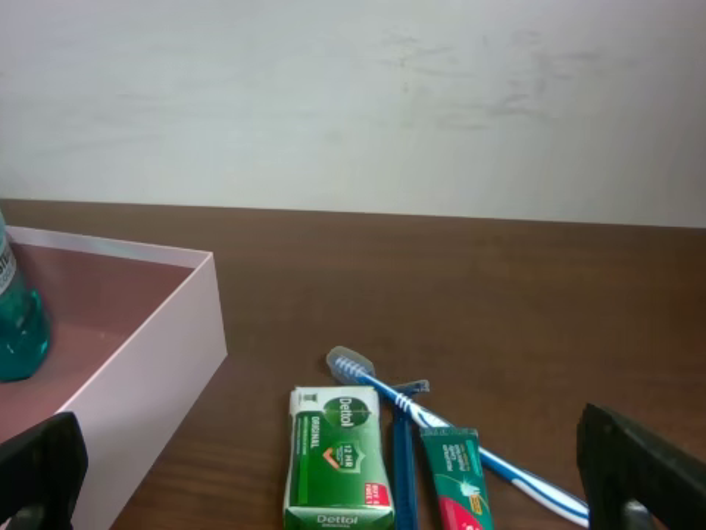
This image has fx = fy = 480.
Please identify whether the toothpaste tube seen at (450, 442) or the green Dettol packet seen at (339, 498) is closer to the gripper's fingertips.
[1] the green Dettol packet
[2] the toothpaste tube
1
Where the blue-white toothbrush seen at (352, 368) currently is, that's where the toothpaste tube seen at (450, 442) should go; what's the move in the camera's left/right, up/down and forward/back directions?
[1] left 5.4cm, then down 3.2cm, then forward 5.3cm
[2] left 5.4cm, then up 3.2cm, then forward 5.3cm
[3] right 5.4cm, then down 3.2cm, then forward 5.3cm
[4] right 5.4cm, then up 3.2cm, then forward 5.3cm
2
